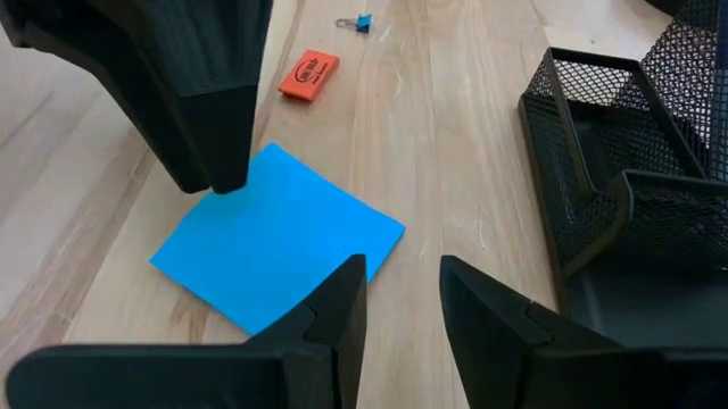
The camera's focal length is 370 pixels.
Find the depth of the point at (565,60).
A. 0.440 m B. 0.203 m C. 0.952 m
B.
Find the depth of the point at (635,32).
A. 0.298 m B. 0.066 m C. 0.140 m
A.
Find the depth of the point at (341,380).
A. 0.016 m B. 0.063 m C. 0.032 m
B.
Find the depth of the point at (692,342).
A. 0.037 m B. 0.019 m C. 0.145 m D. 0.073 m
C.
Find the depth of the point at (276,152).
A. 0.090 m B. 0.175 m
B.
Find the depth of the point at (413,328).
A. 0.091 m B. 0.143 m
B.
